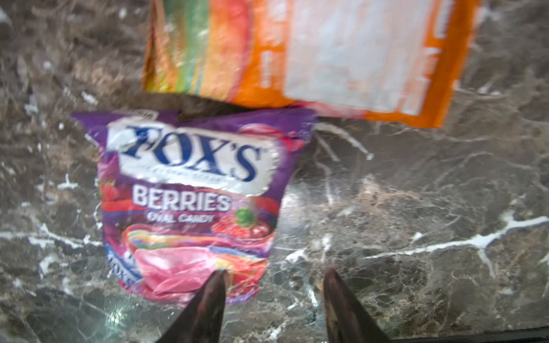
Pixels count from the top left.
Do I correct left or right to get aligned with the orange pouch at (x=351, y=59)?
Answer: Right
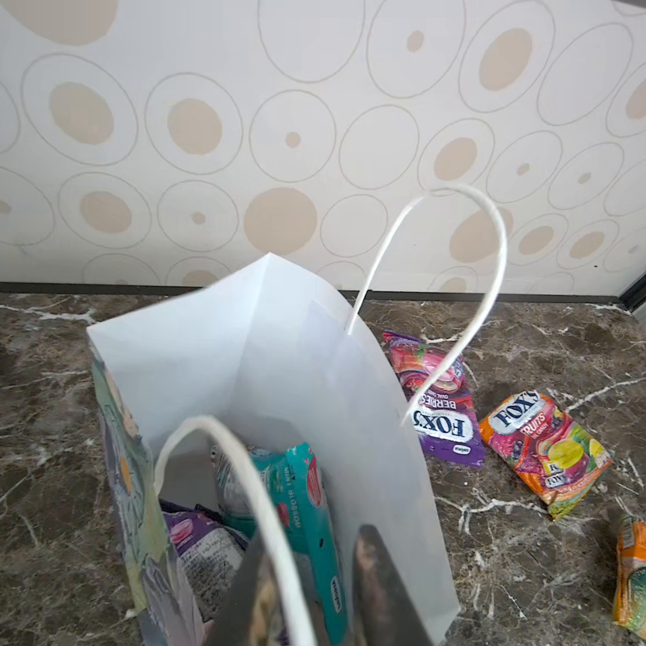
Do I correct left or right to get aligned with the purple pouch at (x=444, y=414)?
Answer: Right
